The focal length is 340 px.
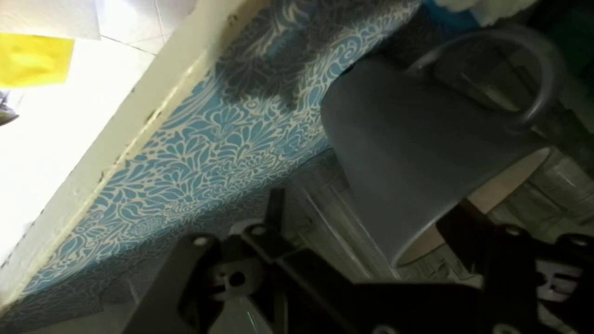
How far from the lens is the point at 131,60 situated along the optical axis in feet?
1.724

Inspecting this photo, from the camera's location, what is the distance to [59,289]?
0.211m

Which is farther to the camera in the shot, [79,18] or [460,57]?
[79,18]

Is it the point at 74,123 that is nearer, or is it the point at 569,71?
the point at 569,71

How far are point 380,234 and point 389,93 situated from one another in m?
0.073

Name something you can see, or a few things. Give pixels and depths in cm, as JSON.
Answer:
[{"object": "open cabinet", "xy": [134, 120], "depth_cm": 14.9}]

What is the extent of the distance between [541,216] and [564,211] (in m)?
0.018

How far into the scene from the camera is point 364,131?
0.584 ft

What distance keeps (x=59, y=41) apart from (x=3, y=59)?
0.061m

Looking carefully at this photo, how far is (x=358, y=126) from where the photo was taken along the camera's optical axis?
7.16 inches

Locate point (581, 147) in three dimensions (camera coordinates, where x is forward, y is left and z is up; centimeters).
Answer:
(27.9, -23.1, 1.7)

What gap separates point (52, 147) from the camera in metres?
0.570

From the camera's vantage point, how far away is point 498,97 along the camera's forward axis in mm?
326

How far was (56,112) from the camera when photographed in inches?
20.59

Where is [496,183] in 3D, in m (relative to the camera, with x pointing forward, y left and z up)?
(0.191, -0.111, -0.008)

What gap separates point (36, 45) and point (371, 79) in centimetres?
42.8

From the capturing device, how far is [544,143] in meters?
0.145

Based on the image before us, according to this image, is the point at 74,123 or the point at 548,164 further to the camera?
the point at 74,123
